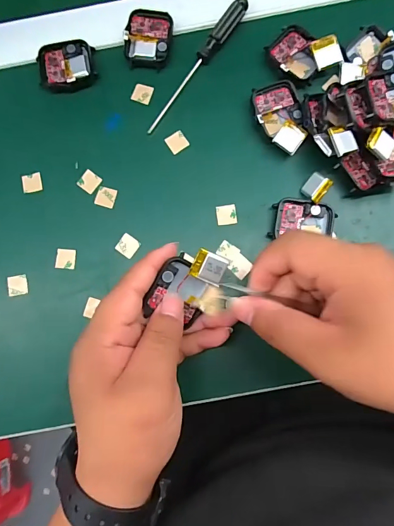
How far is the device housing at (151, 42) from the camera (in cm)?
29.8
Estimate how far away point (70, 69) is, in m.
0.291
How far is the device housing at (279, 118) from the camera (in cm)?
28.0
